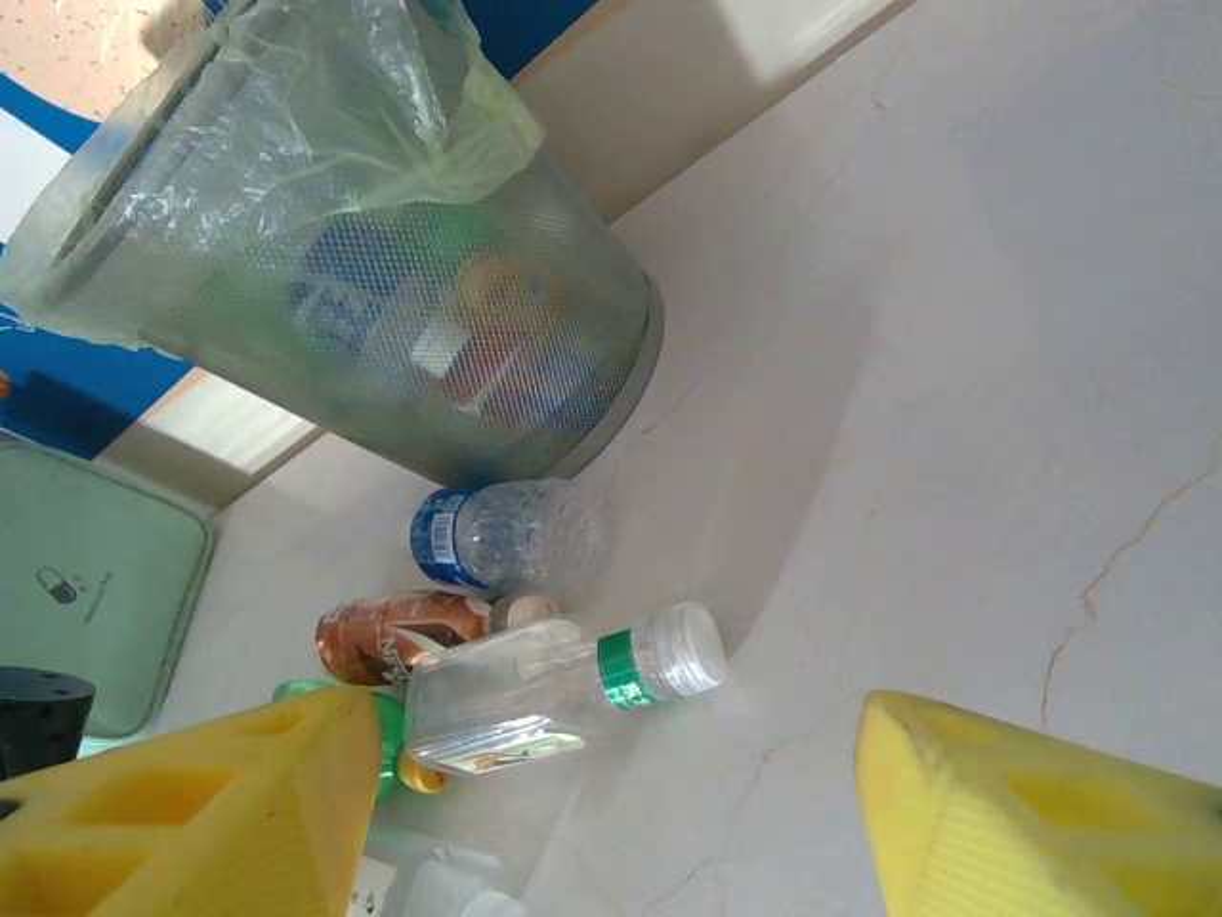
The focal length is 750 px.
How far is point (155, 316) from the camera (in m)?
0.347
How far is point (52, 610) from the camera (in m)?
0.678
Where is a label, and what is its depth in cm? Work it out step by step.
Location: (434, 549)
Edge pixels: (442, 490), (449, 583)
Apparent span = √((449 − 442)² + (583 − 490)²) = 93 px
True span ≈ 5.7 cm
Distance = focal length × true span / apparent span = 750 × 5.7 / 93 = 46.0 cm
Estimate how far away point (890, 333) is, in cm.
38.3
